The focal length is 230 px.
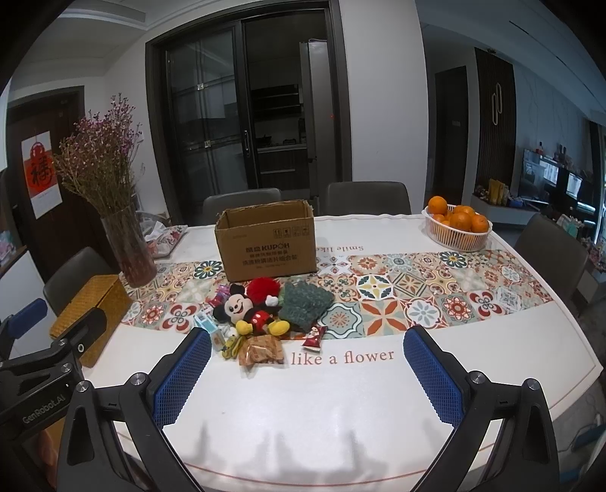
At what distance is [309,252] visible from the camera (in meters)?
0.569

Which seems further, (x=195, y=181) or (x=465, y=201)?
(x=465, y=201)

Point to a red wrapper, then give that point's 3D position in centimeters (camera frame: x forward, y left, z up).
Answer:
(314,337), at (41.0, -1.5, -13.9)

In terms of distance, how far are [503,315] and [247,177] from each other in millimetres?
1817

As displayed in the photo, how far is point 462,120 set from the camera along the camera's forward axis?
2.139m

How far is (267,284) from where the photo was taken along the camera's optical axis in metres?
0.493

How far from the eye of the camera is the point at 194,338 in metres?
0.098

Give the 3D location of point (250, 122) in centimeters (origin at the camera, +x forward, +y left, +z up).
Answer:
(150.1, 42.4, 103.9)

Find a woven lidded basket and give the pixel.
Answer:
(95, 295)

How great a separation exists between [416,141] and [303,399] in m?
1.756

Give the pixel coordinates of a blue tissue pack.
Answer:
[206, 327]

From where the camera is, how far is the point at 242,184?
181.8cm

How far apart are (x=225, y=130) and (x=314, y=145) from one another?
0.735 m

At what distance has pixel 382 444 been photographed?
9.66 inches

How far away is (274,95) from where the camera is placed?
2.974 m

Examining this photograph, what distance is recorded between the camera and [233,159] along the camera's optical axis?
1.688 metres

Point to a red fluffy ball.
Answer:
[263,290]

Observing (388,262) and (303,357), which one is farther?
(388,262)

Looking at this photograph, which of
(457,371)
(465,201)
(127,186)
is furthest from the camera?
(465,201)

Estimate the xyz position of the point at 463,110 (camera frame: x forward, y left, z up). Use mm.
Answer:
(2049, -2036, 1956)

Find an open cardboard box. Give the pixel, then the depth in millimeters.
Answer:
(267, 242), 540 millimeters

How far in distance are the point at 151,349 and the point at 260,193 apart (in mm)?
734

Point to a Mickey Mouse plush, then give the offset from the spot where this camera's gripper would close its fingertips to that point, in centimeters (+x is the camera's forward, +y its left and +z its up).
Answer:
(252, 309), offset (32.0, 10.8, -5.9)
